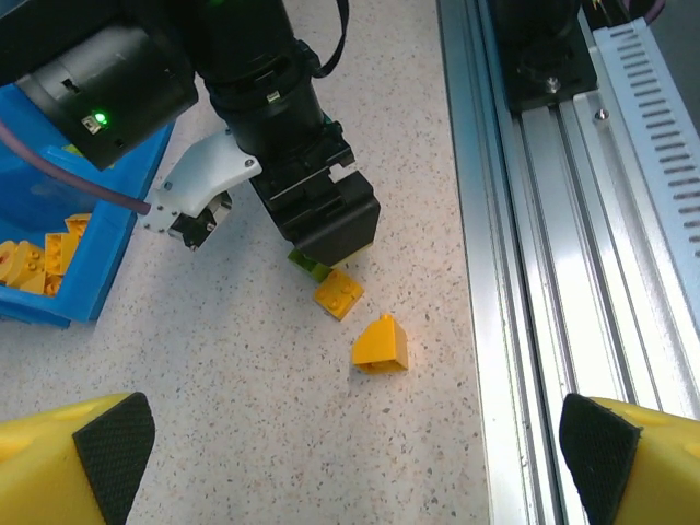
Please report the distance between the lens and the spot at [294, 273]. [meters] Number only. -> 0.382
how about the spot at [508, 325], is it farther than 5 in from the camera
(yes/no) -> Yes
